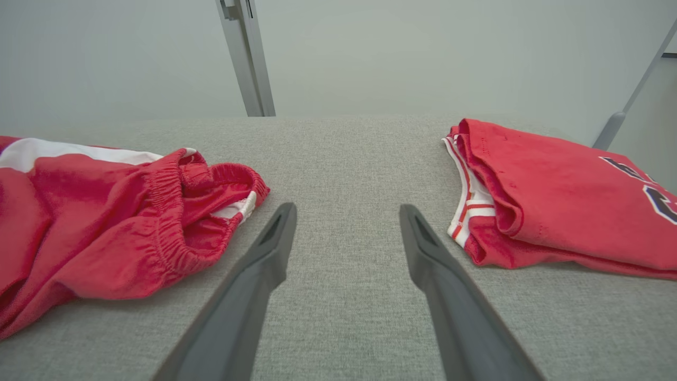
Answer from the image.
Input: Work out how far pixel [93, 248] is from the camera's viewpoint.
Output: 15 cm
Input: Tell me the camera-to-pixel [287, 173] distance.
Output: 26 cm
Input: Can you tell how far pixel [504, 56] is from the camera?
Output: 59 cm
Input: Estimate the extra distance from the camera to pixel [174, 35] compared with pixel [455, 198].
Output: 35 cm
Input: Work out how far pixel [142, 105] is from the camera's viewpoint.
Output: 67 cm
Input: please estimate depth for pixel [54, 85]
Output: 63 cm
